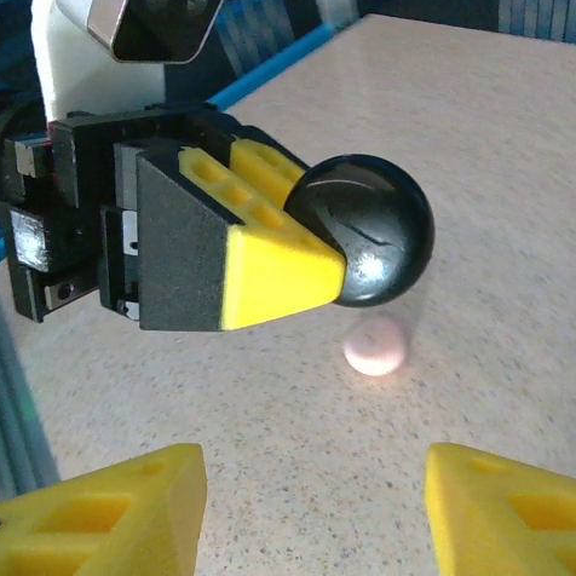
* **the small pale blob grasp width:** 2.0in
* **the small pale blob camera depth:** 13.6in
